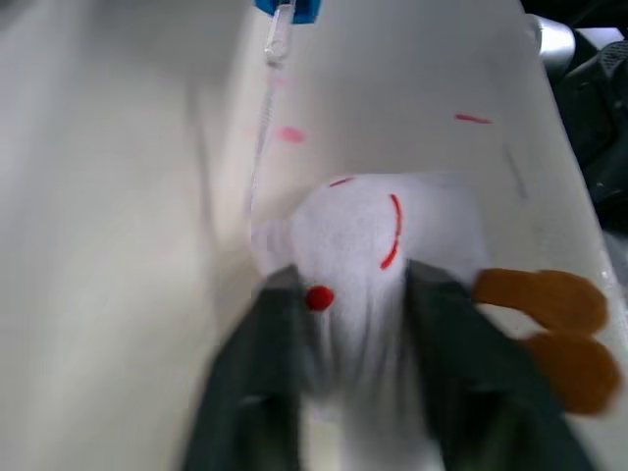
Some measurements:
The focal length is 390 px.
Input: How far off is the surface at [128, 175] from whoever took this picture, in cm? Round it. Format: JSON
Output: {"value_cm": 14}
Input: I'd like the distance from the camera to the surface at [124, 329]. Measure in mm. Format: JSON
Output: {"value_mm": 115}
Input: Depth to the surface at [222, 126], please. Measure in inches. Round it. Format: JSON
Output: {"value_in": 6}
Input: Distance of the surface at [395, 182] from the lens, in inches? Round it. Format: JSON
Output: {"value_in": 4}
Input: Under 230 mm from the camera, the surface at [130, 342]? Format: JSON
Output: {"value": true}
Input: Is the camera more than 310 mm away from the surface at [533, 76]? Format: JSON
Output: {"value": false}
